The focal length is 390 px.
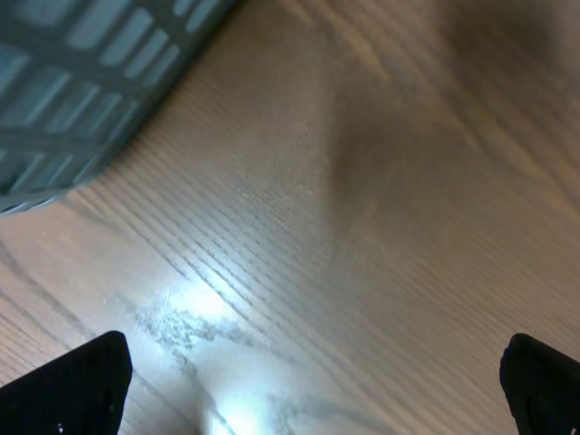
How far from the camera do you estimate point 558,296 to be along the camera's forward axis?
251 millimetres

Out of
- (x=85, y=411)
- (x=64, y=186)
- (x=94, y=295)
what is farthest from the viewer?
(x=94, y=295)

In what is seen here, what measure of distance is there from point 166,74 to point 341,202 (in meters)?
0.129

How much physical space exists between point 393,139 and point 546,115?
0.102 metres

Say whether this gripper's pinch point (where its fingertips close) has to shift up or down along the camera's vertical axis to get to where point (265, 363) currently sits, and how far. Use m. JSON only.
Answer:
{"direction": "down", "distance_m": 0.065}

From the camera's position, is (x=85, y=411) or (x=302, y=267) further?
(x=302, y=267)

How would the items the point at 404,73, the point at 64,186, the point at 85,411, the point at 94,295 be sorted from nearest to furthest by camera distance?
the point at 85,411, the point at 64,186, the point at 404,73, the point at 94,295

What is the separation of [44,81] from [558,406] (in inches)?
6.73

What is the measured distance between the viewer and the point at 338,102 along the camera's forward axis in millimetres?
253

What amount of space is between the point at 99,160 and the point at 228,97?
0.285 ft

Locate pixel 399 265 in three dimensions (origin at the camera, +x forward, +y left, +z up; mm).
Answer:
(257, -73, -32)

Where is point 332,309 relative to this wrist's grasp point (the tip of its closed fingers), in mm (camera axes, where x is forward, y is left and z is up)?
(166, -24, -28)

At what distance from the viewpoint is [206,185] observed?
26.2 cm

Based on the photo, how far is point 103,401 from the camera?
0.304 ft

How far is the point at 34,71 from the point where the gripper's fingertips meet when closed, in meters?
0.123

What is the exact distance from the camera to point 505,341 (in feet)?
0.836

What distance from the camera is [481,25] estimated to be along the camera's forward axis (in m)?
0.244

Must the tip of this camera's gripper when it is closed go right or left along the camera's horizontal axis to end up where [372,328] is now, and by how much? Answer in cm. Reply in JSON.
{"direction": "right", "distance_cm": 5.1}

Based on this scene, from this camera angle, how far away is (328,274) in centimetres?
26.0

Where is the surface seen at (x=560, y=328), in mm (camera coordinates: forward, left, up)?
(252, -182, -75)

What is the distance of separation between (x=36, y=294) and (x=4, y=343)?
0.042m

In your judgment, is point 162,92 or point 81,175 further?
point 162,92

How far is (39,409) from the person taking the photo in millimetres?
73

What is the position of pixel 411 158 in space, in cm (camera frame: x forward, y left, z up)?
(25.2, -8.0, 3.8)

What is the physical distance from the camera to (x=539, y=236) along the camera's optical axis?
0.818 ft

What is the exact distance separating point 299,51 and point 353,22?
4.0cm
